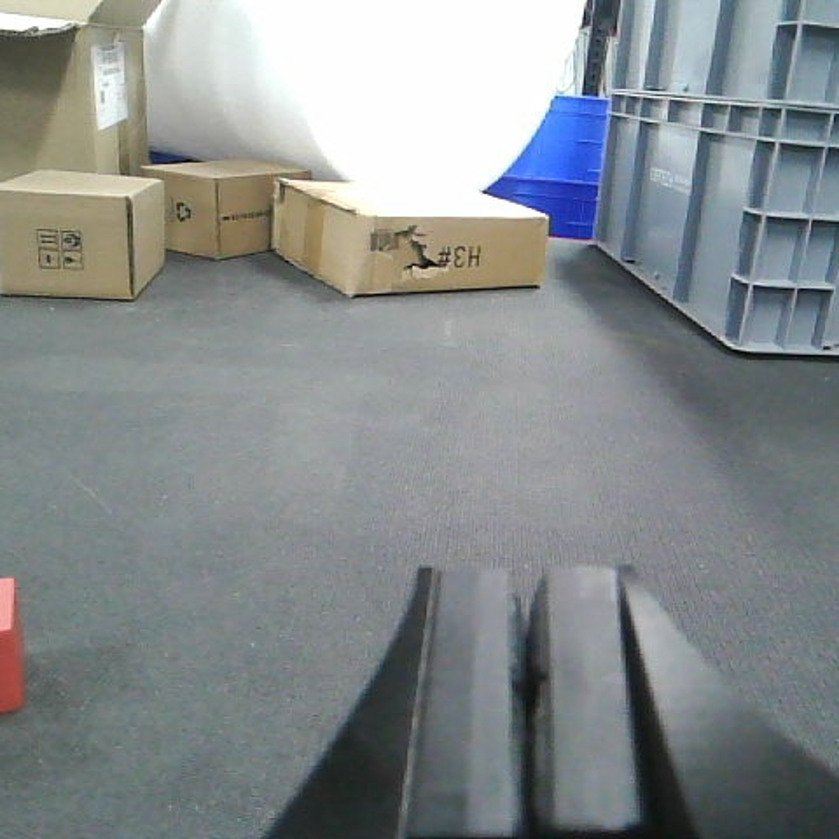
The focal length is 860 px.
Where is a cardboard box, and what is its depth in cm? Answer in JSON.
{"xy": [367, 240], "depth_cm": 88.2}
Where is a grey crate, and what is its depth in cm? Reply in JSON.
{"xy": [803, 228], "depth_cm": 76.1}
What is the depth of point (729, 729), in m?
0.08
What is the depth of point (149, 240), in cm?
84.5
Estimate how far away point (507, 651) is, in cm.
8.7
